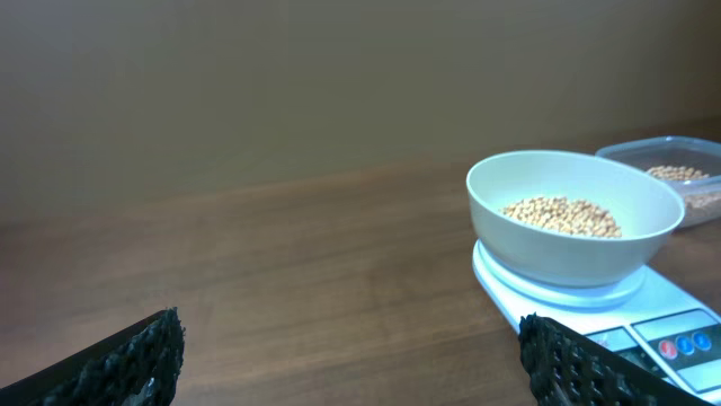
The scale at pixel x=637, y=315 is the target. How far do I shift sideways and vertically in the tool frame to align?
Right by 22.0 cm and down by 13.4 cm.
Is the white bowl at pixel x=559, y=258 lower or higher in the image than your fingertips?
Higher.
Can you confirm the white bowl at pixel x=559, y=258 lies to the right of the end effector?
Yes.
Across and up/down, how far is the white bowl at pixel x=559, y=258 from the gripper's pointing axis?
Right by 14.7 cm and down by 8.3 cm.
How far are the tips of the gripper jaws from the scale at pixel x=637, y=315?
29.8 cm.
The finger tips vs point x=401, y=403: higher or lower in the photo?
Higher.
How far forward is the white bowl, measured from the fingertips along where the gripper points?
15.4 cm.
